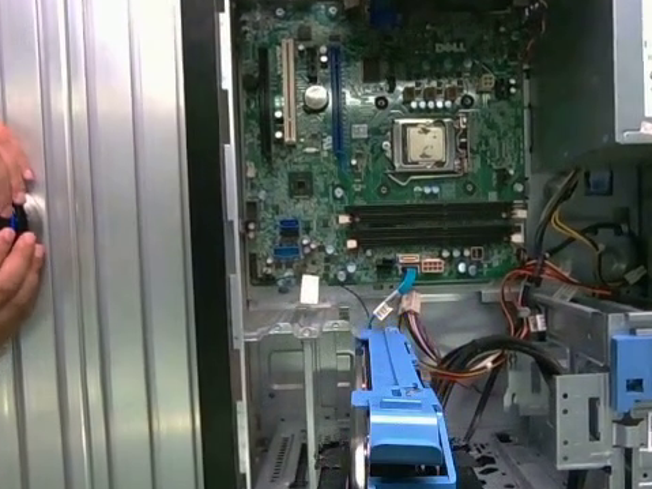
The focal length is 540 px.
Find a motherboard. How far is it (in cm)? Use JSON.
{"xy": [383, 138], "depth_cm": 46.3}
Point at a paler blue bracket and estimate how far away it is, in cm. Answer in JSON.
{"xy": [413, 476], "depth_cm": 12.8}
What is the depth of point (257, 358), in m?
0.484
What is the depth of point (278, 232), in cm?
46.4
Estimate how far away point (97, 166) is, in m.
0.476
